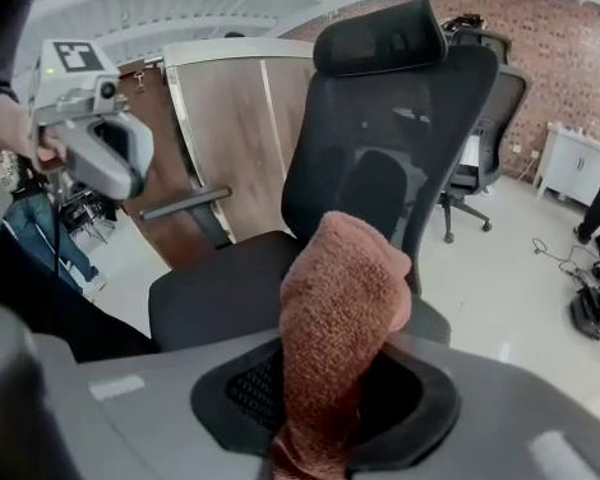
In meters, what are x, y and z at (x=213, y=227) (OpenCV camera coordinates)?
(-0.256, -0.034, 0.559)

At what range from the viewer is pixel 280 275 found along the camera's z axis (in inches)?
19.09

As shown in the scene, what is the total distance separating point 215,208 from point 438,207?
1.532 metres

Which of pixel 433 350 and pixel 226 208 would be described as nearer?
pixel 433 350

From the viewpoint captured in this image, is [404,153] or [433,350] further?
[404,153]

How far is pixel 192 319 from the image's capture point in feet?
1.294

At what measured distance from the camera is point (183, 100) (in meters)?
0.525

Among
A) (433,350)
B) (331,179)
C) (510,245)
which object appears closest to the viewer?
(433,350)

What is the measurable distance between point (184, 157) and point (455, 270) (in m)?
1.386

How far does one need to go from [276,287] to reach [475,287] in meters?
0.999

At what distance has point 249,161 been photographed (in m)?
0.787

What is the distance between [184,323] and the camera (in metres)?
0.387

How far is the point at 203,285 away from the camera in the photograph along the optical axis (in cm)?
46.5

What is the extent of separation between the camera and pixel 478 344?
1.783ft

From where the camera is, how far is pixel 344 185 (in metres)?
0.436

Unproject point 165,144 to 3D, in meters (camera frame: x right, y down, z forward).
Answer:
(-0.490, -0.327, 0.585)

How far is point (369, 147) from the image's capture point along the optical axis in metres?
0.375

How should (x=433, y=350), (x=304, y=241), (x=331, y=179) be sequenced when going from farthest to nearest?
(x=304, y=241) > (x=331, y=179) > (x=433, y=350)

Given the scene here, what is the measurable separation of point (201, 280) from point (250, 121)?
0.628 meters

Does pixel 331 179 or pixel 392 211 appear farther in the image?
pixel 331 179

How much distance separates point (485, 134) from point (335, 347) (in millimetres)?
1194

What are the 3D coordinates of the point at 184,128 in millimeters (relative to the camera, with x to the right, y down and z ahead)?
(-414, -378, 575)

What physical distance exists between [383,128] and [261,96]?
1.962ft
